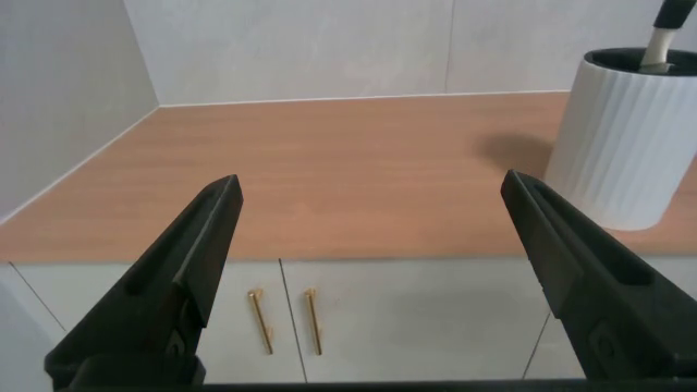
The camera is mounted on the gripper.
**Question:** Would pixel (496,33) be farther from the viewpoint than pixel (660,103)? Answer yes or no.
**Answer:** Yes

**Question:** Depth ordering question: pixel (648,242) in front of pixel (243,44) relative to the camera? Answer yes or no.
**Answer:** Yes

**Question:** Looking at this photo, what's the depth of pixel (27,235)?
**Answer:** Around 50.8 cm.

